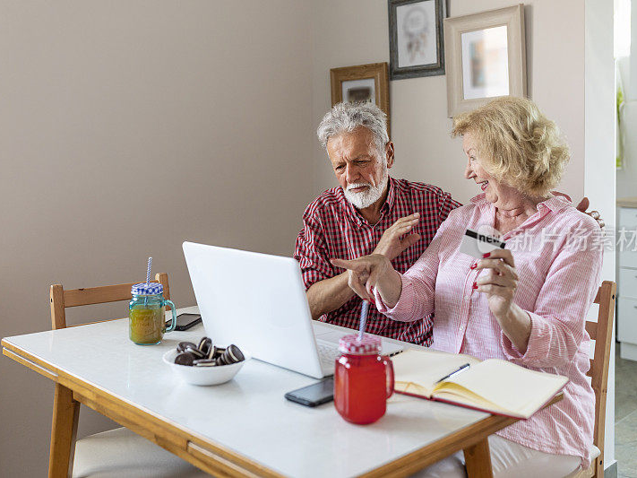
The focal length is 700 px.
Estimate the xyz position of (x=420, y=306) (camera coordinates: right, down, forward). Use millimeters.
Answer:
(267, 176, 1840)

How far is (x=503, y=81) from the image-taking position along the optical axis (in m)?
2.42

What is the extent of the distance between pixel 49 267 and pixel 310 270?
35.7 inches

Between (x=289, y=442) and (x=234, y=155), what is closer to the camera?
(x=289, y=442)

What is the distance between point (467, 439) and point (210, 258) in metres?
0.64

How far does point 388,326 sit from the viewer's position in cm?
209

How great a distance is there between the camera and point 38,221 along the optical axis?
91.8 inches

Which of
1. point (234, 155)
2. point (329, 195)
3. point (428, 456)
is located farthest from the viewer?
point (234, 155)

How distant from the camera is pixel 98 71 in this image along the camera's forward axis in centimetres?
246

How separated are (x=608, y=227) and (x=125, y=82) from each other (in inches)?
69.1

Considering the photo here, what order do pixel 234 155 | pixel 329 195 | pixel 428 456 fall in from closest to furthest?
pixel 428 456 → pixel 329 195 → pixel 234 155

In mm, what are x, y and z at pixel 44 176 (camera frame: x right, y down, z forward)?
(-912, -209, 2340)

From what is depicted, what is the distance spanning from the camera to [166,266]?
270 centimetres

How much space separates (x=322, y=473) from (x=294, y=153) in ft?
7.53

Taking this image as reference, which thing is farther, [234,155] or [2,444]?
[234,155]

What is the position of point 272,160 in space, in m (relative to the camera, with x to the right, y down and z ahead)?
(-0.20, -0.34, 3.04)

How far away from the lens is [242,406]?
1.21 metres

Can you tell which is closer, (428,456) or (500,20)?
(428,456)

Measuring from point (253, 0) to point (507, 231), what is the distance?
1648 millimetres

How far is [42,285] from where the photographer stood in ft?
7.74

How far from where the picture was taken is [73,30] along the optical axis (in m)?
2.39

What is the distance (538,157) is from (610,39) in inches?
31.8

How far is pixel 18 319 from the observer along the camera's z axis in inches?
91.0
